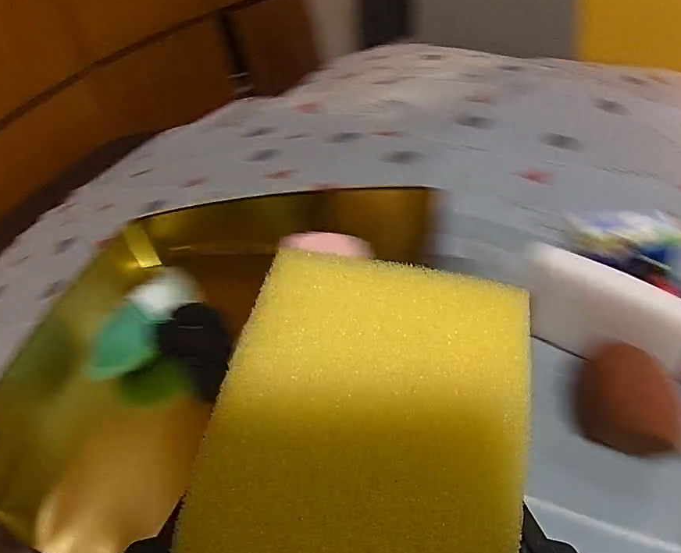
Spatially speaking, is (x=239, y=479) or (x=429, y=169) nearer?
(x=239, y=479)

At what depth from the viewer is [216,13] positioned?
3.743 feet

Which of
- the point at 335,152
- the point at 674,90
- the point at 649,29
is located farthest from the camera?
the point at 649,29

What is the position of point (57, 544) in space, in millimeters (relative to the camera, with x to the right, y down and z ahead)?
(-172, 150, 216)

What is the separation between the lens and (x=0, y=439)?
0.851 ft

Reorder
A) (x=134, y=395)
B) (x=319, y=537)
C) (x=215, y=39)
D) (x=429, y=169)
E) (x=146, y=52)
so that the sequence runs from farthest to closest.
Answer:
1. (x=215, y=39)
2. (x=146, y=52)
3. (x=429, y=169)
4. (x=134, y=395)
5. (x=319, y=537)

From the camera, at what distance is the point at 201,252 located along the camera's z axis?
0.41 metres

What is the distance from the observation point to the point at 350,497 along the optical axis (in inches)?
3.47

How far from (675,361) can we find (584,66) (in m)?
0.77

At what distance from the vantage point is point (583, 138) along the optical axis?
469mm

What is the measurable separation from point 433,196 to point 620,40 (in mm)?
737

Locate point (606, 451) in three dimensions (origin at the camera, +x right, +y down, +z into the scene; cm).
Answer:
(13.2, 8.1, 19.9)

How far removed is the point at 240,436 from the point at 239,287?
0.27 metres

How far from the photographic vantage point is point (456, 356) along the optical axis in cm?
10.9

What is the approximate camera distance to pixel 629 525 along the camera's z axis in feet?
0.55

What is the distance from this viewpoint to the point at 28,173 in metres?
0.85

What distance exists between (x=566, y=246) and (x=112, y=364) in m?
0.32

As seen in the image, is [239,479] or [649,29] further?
[649,29]

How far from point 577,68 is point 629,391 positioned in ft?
2.54

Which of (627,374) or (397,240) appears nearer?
(627,374)

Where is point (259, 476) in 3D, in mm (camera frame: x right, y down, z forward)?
(-17, 40, 91)

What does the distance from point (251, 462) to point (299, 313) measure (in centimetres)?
3.9

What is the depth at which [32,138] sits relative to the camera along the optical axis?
0.84 meters
